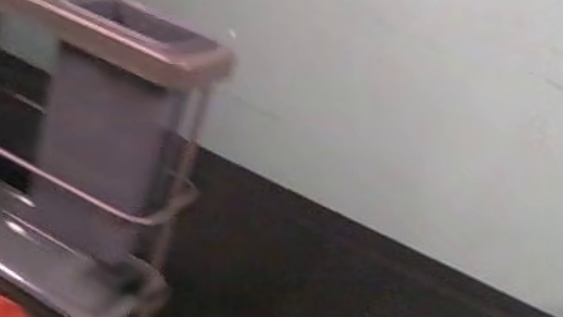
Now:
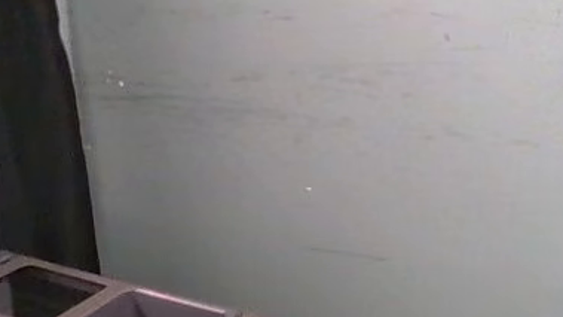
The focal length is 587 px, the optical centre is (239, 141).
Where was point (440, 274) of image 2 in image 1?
[321, 141]
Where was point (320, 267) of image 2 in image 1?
[216, 108]
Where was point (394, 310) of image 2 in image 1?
[270, 163]
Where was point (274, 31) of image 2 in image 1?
out of view
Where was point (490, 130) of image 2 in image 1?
[411, 25]
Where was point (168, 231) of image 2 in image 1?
hidden
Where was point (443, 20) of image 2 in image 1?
out of view
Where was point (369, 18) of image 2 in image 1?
out of view
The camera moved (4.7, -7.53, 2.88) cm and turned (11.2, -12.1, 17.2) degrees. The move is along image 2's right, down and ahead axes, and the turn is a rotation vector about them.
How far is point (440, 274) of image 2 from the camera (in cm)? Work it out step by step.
In image 1: (321, 141)
Lens distortion: small
Corrected for the turn = (321, 141) rotated by (-11.2, 12.1, -17.2) degrees = (468, 213)
Shift in y = 213 - 274 = -61 px
Pixels from centre = 213 - 141 = 72 px
Depth = (focal length * move down - pixels from centre * move ahead) / shift = (587 * (-7.53) - 72 * 2.88) / (-61) = (-4420.11 - 207.36) / (-61) = -4627.47 / (-61) = 75.9 cm
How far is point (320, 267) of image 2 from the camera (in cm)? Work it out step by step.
In image 1: (216, 108)
Lens distortion: small
Corrected for the turn = (216, 108) rotated by (-11.2, 12.1, -17.2) degrees = (348, 212)
Shift in y = 212 - 267 = -55 px
Pixels from centre = 212 - 141 = 71 px
Depth = (focal length * move down - pixels from centre * move ahead) / shift = (587 * (-7.53) - 71 * 2.88) / (-55) = (-4420.11 - 204.48) / (-55) = -4624.59 / (-55) = 84.1 cm
